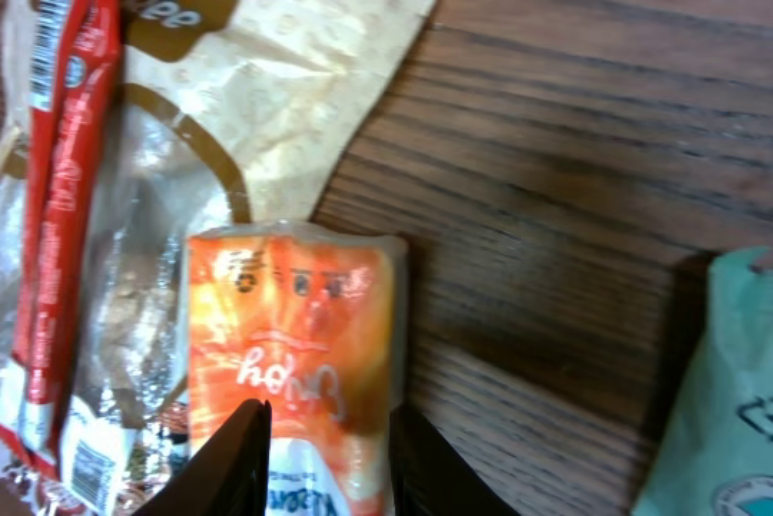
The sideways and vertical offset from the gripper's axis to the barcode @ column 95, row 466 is 74 mm to the left and 47 mm down.
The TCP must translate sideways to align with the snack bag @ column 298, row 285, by 8 mm to the left.
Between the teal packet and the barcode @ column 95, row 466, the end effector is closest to the teal packet.
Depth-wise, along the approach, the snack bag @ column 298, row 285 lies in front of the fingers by 18 mm.
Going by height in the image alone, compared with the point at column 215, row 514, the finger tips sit higher.
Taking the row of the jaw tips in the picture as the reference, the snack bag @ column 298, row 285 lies above it.
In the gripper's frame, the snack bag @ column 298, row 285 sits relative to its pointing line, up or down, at 23 mm up.
